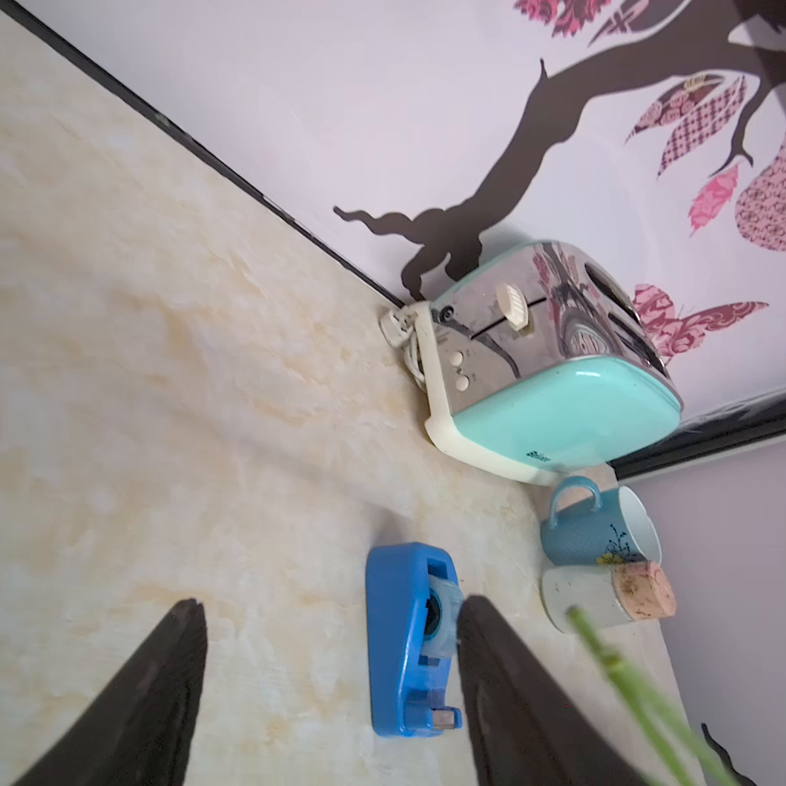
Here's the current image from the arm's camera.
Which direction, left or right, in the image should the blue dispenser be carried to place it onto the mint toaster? right
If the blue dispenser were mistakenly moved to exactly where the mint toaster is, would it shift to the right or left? right
